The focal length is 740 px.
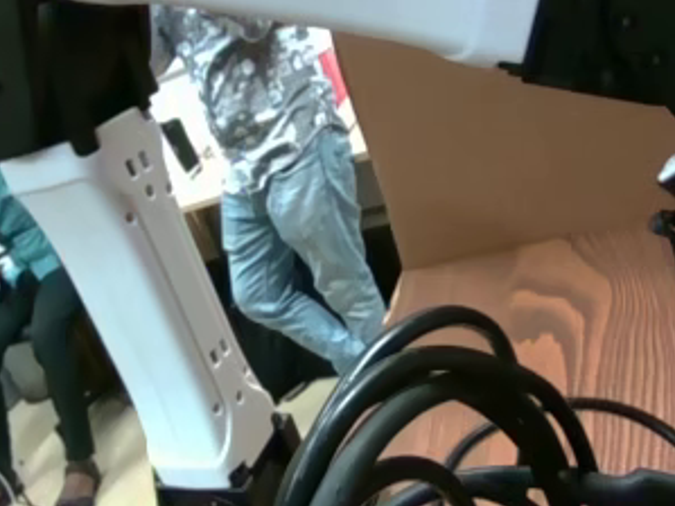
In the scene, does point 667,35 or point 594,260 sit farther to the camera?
point 594,260

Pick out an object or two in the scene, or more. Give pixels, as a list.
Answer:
- cables [466, 468]

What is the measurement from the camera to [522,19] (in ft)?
0.717

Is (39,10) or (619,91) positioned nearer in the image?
(619,91)

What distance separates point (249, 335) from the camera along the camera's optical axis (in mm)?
2175

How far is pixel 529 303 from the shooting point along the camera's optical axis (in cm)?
76.1

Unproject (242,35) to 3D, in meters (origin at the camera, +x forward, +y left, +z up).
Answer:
(1.611, 0.208, 0.468)

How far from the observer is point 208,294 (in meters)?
0.367

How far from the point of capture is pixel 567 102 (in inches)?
31.44

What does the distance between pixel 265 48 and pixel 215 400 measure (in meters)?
1.359

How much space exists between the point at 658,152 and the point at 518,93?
0.509 ft

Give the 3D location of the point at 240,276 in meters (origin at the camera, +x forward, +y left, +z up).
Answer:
(1.918, 0.258, -0.064)

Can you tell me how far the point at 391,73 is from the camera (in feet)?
2.750

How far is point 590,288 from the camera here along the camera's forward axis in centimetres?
74.8

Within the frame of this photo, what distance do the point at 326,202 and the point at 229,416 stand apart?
4.491ft

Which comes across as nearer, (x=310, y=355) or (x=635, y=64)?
(x=635, y=64)

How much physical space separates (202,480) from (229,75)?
1387mm

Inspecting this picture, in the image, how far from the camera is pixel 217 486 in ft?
1.196
